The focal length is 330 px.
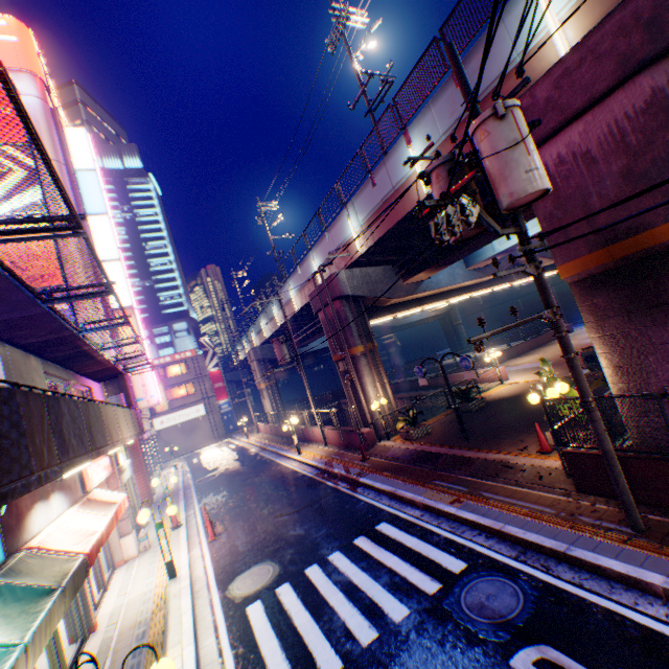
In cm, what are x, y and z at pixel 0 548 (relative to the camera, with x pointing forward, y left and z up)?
(476, 475, -304)

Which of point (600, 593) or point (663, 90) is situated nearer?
point (600, 593)

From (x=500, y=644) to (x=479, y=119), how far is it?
8.29 metres

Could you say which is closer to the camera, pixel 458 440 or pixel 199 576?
pixel 199 576

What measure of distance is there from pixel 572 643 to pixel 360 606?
3607 mm

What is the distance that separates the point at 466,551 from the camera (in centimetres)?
724

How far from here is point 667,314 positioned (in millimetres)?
6805

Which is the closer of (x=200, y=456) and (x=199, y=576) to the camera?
(x=199, y=576)

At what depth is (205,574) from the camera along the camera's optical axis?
9.93m

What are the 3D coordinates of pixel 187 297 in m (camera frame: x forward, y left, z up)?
(74.06, 32.52, 8.22)

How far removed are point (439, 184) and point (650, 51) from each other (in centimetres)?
422

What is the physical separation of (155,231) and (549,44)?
81.6 meters

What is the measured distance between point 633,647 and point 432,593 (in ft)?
9.83

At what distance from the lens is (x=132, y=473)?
51.6 ft

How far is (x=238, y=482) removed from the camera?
19438 mm

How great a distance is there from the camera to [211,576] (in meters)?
9.71

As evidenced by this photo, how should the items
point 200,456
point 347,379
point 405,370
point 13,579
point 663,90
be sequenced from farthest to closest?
point 405,370 → point 200,456 → point 347,379 → point 663,90 → point 13,579

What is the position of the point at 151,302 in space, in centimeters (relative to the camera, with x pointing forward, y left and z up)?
(7075, 3880, 674)

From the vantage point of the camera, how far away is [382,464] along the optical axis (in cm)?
1384

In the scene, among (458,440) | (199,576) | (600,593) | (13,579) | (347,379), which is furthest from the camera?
(347,379)

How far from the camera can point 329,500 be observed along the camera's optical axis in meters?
12.5

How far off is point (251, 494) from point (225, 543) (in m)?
4.58

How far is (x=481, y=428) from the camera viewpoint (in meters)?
13.8
